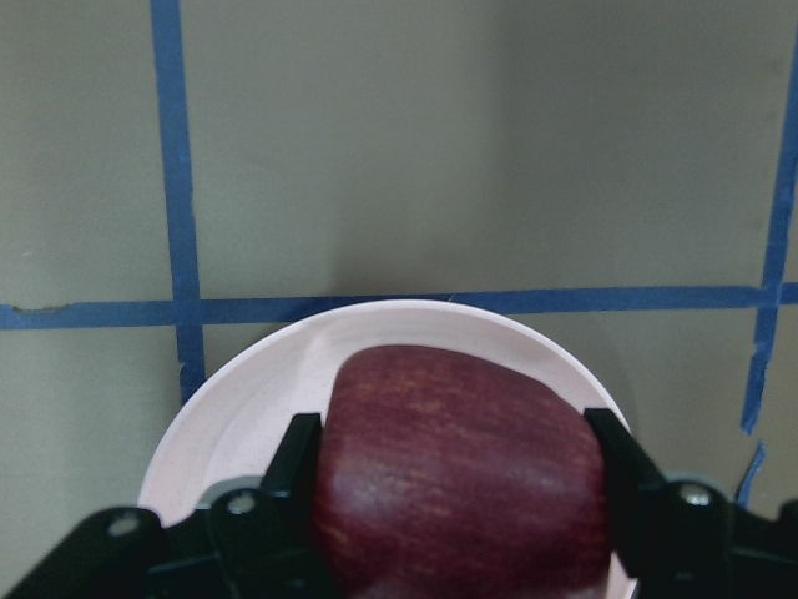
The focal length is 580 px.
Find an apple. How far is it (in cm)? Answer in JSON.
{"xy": [461, 479], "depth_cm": 12.5}
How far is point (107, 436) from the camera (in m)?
0.230
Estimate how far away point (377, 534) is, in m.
0.119
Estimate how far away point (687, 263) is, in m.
0.241
